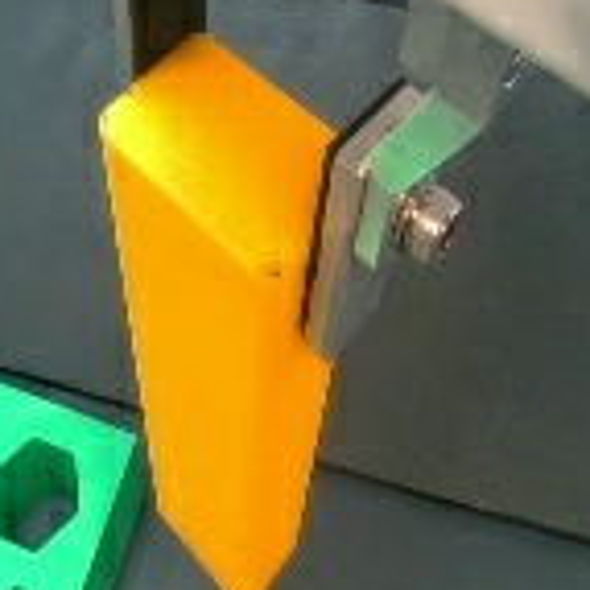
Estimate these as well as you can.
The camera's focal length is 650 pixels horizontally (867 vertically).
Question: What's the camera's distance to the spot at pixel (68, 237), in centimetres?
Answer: About 41.2 cm.

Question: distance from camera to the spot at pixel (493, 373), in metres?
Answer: About 0.393 m.

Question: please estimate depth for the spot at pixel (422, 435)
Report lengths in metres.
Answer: About 0.402 m.

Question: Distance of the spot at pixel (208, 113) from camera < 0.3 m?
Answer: Yes.

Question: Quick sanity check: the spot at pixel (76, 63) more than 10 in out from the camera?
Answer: Yes.

